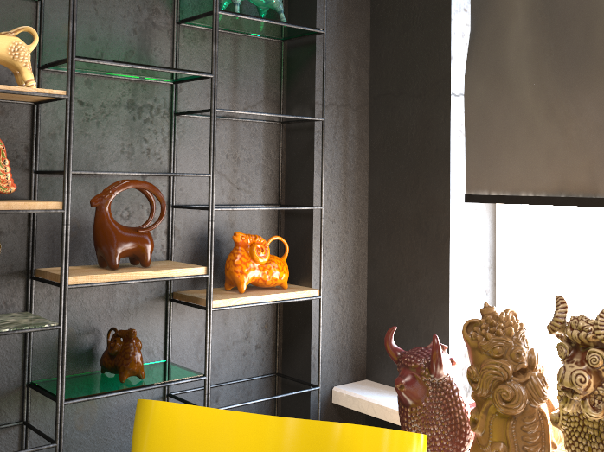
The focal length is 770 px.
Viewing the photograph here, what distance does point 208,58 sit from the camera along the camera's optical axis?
2.86 metres

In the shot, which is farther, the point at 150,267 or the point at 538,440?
the point at 150,267

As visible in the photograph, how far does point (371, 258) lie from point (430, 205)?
1.28ft

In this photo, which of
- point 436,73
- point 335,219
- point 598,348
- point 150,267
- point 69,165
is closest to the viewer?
point 598,348

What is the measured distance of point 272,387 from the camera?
3.14 metres

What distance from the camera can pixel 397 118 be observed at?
9.95 ft

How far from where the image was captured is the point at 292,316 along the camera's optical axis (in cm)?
311

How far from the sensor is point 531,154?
8.38 feet

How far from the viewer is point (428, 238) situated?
2927mm

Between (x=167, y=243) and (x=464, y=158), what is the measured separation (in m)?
1.15

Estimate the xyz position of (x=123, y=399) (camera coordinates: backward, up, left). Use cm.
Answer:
(-274, -59, 61)

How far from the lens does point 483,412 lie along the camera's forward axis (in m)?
1.94

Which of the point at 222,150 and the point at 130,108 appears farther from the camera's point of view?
the point at 222,150

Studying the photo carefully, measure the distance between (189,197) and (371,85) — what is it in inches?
35.4

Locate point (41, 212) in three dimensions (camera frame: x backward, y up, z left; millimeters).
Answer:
(-2230, 42, 747)

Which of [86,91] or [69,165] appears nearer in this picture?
[69,165]

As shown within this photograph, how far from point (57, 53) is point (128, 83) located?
0.27 metres

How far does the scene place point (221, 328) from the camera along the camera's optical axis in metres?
2.97

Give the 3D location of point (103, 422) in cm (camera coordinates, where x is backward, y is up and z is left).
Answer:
(-269, -66, 67)

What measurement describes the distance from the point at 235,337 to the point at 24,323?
0.92 metres

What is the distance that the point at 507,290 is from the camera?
3002 millimetres

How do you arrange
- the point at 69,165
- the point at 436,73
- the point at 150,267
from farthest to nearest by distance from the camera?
1. the point at 436,73
2. the point at 150,267
3. the point at 69,165

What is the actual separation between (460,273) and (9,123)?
5.47ft
